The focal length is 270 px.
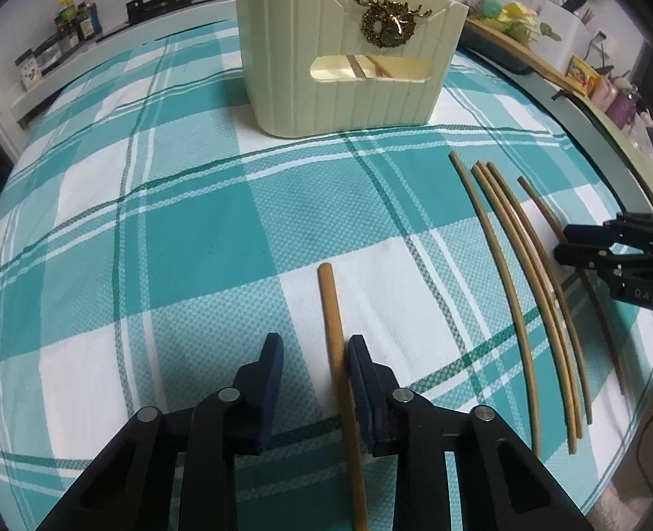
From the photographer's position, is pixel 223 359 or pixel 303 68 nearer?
pixel 223 359

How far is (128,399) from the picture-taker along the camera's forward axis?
99 millimetres

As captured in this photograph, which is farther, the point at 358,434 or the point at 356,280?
the point at 356,280

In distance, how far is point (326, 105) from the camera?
169 mm

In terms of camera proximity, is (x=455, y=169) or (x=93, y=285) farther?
(x=455, y=169)

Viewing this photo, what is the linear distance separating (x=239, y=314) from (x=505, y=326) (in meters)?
0.15

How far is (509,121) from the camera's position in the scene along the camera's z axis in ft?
0.84

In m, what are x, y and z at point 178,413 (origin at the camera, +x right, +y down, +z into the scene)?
(-0.046, 0.047, 0.068)

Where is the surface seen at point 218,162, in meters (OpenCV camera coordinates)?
(-0.075, -0.073, 0.173)

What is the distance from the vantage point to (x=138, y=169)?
6.58 inches

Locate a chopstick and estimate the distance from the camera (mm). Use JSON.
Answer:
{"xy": [331, 318], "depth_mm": 129}

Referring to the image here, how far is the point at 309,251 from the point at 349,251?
0.02 metres

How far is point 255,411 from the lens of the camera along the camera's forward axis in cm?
7.0

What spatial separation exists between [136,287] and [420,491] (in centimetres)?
15.8

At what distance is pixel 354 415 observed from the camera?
0.359 feet

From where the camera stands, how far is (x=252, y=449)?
0.200 ft

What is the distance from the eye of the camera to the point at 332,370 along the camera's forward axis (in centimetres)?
11.9

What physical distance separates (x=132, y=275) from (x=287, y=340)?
0.10 metres
